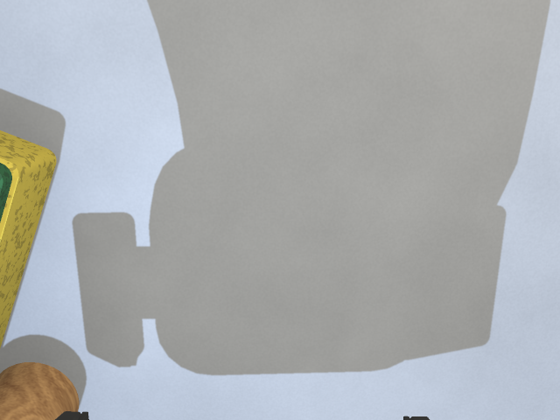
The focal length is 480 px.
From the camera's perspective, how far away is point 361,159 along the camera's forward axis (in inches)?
5.35

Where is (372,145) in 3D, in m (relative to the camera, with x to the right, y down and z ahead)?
(0.026, -0.018, 0.135)

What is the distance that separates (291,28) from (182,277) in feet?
0.254

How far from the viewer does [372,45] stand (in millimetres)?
128

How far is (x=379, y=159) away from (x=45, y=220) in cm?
9.7

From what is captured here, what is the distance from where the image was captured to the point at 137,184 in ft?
0.445

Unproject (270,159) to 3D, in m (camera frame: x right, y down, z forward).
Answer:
(-0.003, -0.014, 0.135)

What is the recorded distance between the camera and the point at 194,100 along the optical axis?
130 millimetres

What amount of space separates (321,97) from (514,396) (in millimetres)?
117

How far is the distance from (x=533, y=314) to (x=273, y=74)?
4.29 inches

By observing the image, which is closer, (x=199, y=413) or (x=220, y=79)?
(x=220, y=79)

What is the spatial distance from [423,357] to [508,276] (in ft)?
0.120

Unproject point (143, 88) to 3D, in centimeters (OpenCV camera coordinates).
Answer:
(-3.7, -3.3, 12.9)

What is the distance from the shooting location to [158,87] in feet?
0.424

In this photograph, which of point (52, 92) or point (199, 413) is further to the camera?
point (199, 413)

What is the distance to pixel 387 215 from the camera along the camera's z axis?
140 mm

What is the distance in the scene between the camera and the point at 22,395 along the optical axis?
0.135 metres

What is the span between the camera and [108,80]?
12.8 cm

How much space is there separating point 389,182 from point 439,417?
83 mm

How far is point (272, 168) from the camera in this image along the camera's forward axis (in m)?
0.136
